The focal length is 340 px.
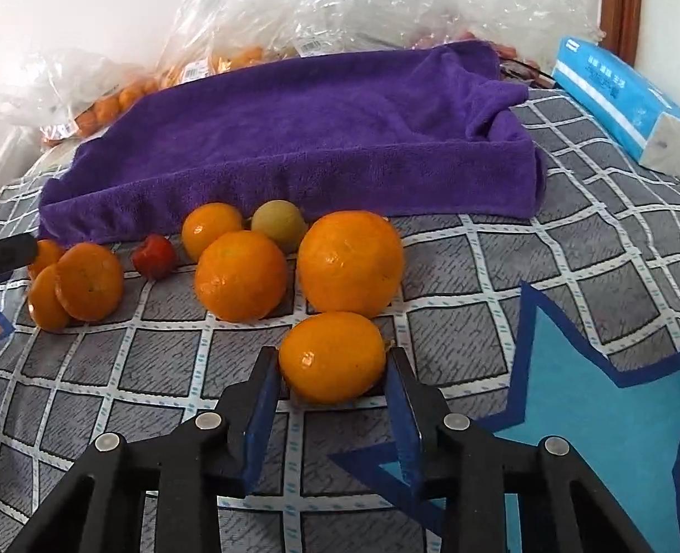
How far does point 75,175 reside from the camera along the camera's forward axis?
0.672 feet

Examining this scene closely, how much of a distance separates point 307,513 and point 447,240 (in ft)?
0.431

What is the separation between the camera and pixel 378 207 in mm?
173

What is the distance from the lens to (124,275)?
6.68 inches

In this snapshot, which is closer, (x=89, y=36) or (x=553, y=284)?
(x=553, y=284)

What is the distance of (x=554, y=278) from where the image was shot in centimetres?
13.7

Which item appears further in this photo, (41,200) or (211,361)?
(41,200)

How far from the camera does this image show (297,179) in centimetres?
16.4

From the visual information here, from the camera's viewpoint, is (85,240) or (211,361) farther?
(85,240)

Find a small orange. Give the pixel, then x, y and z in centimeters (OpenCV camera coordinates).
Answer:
(326, 370), at (-0.4, 2.9, 10.3)

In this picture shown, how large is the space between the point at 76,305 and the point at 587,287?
0.250m

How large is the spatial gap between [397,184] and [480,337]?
83 mm

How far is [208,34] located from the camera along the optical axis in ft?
1.102

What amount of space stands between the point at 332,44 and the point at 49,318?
36.1cm

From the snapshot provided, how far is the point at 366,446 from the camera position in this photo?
0.338 ft

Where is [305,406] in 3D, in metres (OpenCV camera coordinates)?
(-0.012, 0.047, 0.117)

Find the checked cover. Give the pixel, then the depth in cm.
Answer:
(193, 358), 13.4 cm

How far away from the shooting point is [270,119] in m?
0.267

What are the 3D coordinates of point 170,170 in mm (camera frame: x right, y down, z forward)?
(-132, -83, 235)
